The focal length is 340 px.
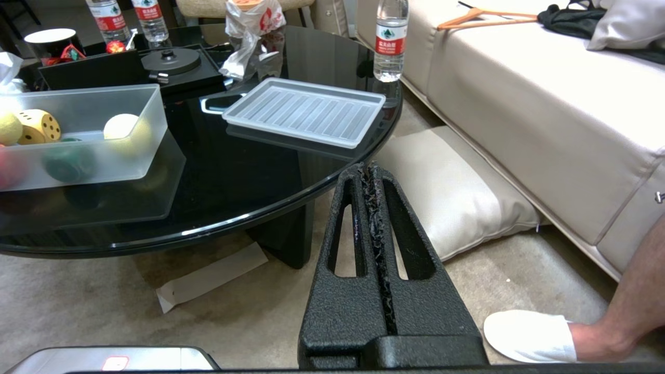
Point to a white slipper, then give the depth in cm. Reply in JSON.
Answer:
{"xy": [530, 336], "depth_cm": 69.0}

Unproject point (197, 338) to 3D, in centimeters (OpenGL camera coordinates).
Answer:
(-30.2, -33.6, -73.0)

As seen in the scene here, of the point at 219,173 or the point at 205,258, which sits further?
the point at 205,258

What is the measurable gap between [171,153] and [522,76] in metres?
0.780

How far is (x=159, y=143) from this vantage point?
0.572 m

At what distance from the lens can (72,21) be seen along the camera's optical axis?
2587 millimetres

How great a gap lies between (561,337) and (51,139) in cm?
100.7

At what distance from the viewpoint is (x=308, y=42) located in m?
0.934

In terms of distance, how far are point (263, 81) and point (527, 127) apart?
62.7 centimetres

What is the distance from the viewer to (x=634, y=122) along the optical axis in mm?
628

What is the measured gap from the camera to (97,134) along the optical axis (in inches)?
23.14

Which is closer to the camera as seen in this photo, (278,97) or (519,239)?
(278,97)

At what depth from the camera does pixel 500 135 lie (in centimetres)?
90.7

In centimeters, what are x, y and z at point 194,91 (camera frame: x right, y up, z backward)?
(-30.5, 20.1, -72.2)

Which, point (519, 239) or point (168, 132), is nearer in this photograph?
point (168, 132)

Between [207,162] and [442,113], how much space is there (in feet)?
2.810

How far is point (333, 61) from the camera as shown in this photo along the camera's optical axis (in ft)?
2.741

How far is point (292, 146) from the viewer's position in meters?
0.565
